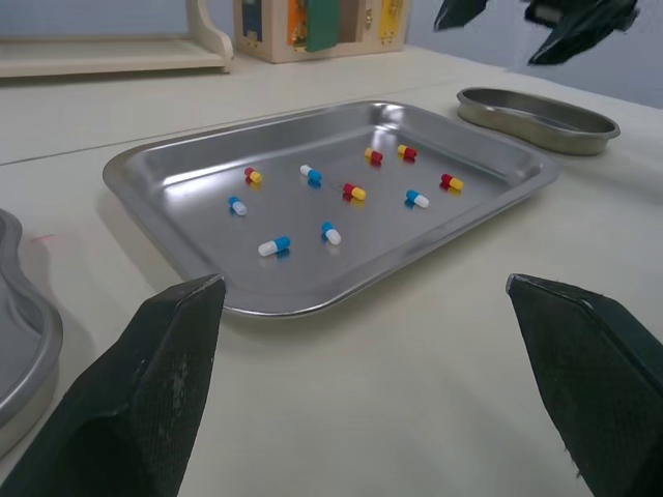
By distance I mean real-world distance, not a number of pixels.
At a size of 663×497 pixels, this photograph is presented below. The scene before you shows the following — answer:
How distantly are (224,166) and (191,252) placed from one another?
14.9cm

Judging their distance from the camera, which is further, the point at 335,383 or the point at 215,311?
the point at 335,383

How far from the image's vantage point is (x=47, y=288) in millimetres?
202

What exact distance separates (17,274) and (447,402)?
0.194 meters

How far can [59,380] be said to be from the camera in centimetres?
15.9

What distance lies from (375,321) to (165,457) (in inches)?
5.75

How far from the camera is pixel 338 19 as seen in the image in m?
0.668

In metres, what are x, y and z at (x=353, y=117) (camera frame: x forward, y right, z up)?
(0.420, 0.020, 0.132)

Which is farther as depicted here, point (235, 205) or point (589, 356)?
point (235, 205)

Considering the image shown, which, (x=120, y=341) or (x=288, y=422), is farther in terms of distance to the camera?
(x=288, y=422)

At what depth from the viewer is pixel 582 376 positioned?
73mm

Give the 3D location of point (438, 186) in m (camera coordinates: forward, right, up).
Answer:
(0.340, 0.086, 0.049)

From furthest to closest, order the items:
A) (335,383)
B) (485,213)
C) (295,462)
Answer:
(485,213)
(335,383)
(295,462)

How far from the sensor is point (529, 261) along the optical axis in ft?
0.840

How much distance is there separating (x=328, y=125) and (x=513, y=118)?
0.200 m

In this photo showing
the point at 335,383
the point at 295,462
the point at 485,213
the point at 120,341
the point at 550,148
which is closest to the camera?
the point at 120,341

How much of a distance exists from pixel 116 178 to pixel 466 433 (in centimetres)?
24.3

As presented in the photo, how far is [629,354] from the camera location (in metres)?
0.064

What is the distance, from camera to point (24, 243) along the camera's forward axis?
0.229m

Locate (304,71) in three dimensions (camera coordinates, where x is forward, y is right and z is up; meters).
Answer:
(0.625, -0.046, 0.267)

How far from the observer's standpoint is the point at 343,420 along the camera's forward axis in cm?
15.8

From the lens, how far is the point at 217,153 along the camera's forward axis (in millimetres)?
332

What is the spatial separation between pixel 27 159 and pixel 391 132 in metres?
0.326
